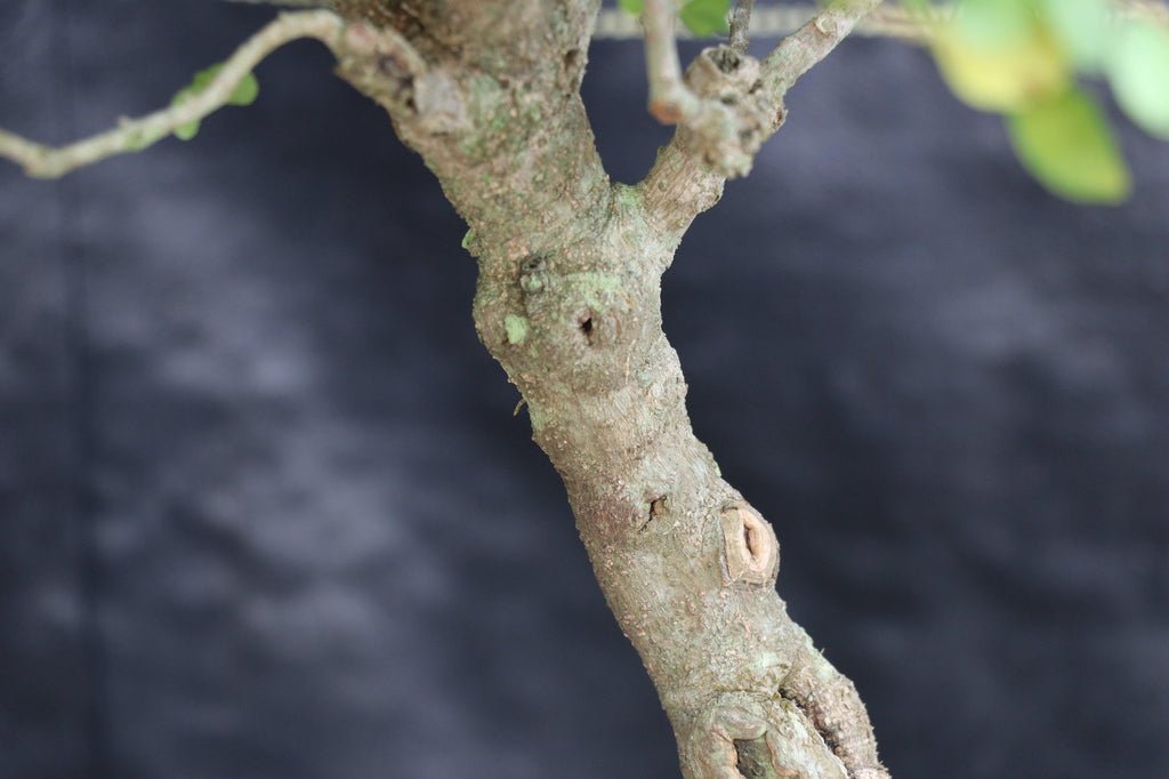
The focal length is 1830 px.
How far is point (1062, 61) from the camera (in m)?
0.270
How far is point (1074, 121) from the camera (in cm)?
26.4
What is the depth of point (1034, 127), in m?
0.265
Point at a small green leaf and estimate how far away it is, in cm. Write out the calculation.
Pixel: (1071, 149)
Edges: (1026, 107), (1123, 198)
Apparent size = sqrt((1123 - 1026)^2 + (198 - 107)^2) = 133 px
Real size ≈ 1.9 cm
Distance from the camera = focal length * real size / apparent size = 1830 * 1.9 / 133 = 26.1 cm
